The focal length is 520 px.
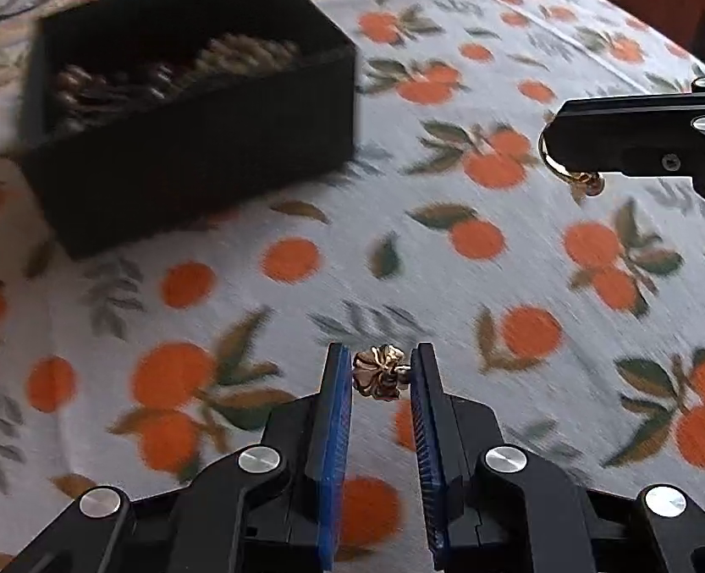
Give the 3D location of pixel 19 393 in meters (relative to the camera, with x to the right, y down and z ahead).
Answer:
(-0.116, 0.040, 0.153)

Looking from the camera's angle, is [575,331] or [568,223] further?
[568,223]

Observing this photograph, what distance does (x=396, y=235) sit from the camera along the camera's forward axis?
7.71 inches

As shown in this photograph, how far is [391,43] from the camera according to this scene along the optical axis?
0.935 ft

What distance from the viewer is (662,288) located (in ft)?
0.59

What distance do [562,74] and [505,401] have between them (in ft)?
0.69

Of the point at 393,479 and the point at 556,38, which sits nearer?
the point at 393,479

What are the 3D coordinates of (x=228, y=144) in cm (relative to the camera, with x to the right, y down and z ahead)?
(-4.5, -5.0, 17.9)

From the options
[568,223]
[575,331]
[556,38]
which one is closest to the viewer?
[575,331]

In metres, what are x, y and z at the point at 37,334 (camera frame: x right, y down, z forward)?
(-0.116, 0.021, 0.167)

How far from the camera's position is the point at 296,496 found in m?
0.08

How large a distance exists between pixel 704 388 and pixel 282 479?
0.16 metres

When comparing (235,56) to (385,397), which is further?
(235,56)

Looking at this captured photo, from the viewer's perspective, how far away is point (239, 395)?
0.516 feet

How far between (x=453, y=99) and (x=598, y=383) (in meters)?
0.16

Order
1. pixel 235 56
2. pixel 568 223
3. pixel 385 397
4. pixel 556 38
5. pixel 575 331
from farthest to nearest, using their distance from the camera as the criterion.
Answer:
pixel 556 38
pixel 235 56
pixel 568 223
pixel 575 331
pixel 385 397

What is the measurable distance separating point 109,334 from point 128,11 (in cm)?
17.0

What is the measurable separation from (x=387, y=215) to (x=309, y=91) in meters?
0.06

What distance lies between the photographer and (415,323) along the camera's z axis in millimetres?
173

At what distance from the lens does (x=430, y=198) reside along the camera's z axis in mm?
208

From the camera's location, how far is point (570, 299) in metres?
0.18

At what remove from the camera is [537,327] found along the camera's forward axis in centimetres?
17.2

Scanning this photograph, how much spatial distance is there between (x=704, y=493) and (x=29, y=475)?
0.22 meters
